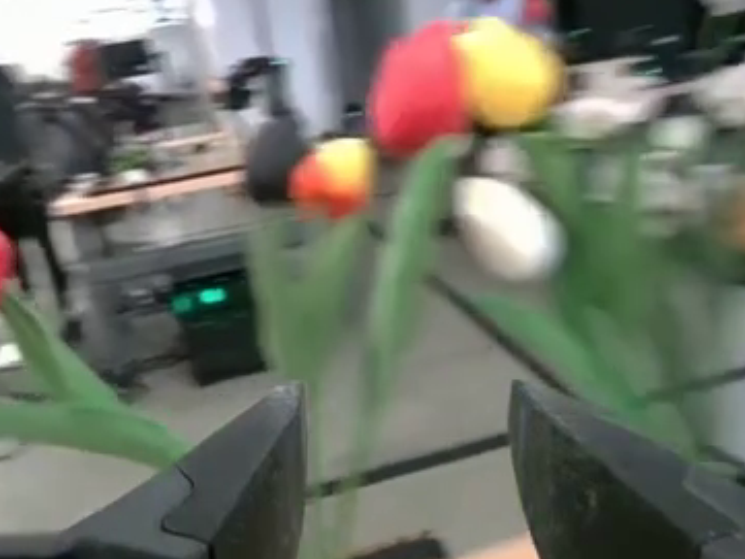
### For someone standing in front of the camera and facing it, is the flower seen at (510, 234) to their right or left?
left

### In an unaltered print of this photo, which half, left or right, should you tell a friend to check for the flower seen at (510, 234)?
right

